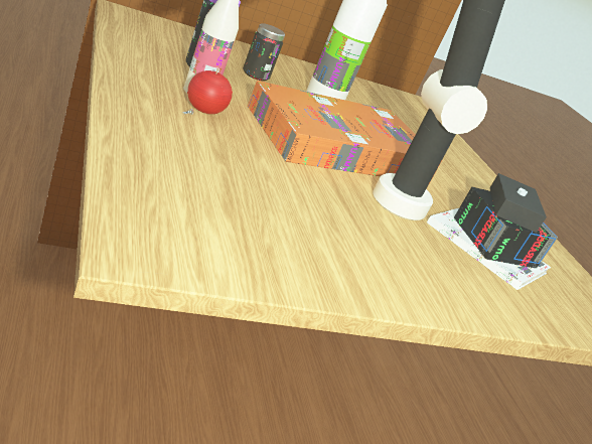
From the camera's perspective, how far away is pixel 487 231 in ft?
3.376

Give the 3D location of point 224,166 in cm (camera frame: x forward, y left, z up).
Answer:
(98.6, 10.9, 8.4)

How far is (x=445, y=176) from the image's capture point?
1.314m

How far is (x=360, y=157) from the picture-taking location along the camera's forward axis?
1139 mm

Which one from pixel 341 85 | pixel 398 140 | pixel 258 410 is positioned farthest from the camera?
pixel 258 410

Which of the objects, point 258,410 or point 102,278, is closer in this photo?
point 102,278

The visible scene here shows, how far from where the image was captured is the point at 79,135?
1.692m

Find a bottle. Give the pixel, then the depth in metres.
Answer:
(217,34), 1.116 metres

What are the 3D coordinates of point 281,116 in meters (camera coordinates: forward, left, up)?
(1.110, 0.025, 0.180)

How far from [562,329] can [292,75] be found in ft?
2.766

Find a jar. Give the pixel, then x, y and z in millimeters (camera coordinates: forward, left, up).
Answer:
[264, 52], at (1347, 66, 351)

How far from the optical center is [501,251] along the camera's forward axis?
1021mm

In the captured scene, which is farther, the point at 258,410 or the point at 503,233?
the point at 258,410

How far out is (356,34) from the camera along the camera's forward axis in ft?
4.373

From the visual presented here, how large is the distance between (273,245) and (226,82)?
37.9 centimetres

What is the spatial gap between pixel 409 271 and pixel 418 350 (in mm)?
1242

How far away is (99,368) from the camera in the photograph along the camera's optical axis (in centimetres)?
154.9

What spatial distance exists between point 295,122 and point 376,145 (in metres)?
0.155

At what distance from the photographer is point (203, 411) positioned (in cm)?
156.1

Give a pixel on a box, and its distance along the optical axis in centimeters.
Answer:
[516, 203], 99.8 centimeters
